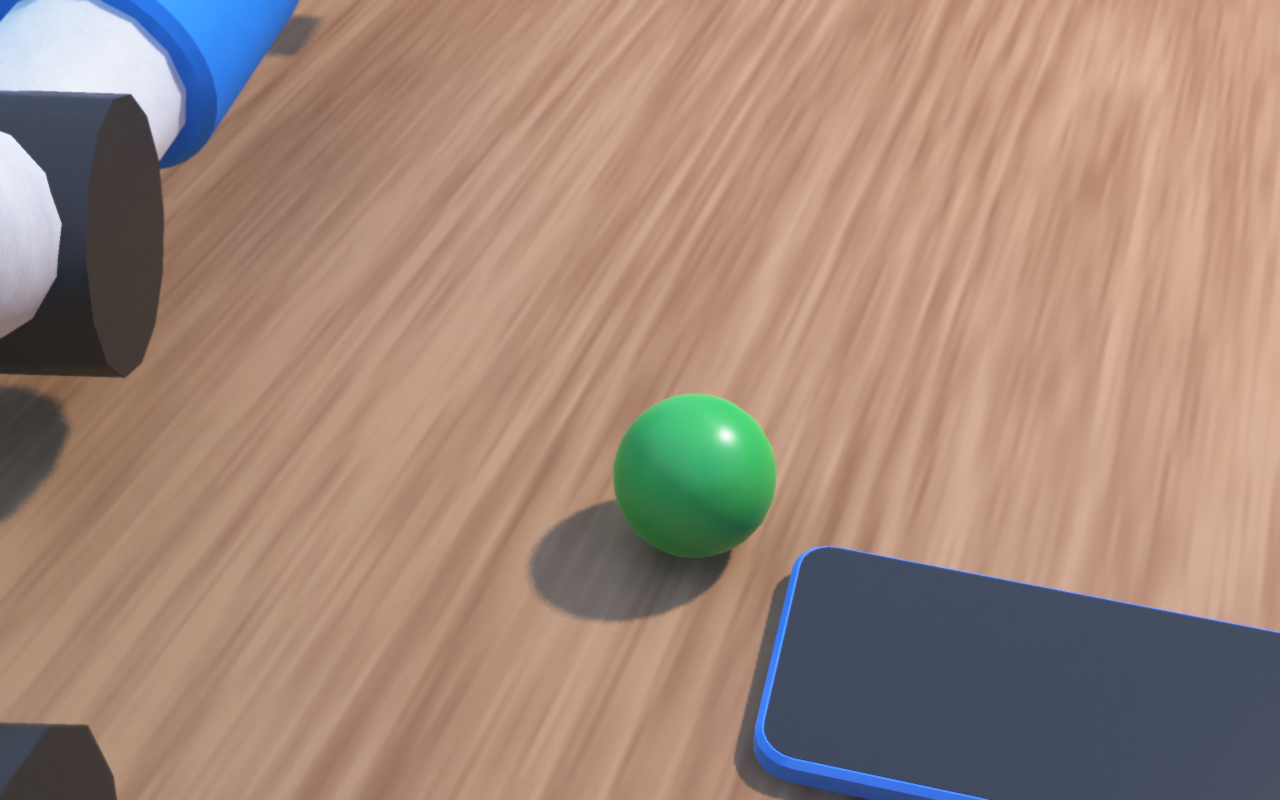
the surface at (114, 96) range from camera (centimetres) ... 43.3
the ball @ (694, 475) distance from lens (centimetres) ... 42.5
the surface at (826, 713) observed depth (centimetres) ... 40.4
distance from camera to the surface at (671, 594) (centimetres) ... 44.3
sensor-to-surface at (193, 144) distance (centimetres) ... 50.0
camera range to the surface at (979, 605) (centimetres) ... 43.3
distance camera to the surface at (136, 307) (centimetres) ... 45.3
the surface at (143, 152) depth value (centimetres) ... 45.5
